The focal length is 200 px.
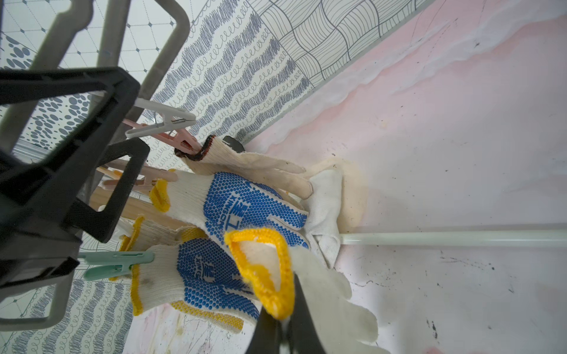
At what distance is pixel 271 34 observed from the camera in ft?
1.357

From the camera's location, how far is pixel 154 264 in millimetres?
210

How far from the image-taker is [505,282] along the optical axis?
0.566ft

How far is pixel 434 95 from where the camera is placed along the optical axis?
0.915ft

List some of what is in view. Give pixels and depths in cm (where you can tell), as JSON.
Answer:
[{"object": "dirty cream glove", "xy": [252, 162], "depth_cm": 26.0}, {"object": "green peg", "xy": [119, 263], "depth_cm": 18.8}, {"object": "plain cream glove", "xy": [325, 287]}, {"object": "pink peg", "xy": [181, 140], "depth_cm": 21.6}, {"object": "gloves", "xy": [254, 209], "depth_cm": 24.6}]

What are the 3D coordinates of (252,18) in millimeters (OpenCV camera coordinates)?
(-56, -284, 391)

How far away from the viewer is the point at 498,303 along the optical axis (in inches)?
6.74

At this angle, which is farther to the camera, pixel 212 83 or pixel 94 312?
pixel 94 312

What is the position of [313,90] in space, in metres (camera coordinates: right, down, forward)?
(0.082, -0.192, 0.492)

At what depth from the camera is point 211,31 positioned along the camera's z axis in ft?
1.335

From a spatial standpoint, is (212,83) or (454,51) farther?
(212,83)

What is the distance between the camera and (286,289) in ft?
0.245

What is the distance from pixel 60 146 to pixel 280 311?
4.14 inches

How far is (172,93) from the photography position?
1.689 ft

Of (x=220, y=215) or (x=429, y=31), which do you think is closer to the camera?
(x=220, y=215)

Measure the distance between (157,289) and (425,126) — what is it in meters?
0.367

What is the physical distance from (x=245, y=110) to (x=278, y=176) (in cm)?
32.5

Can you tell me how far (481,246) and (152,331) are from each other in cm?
73.8
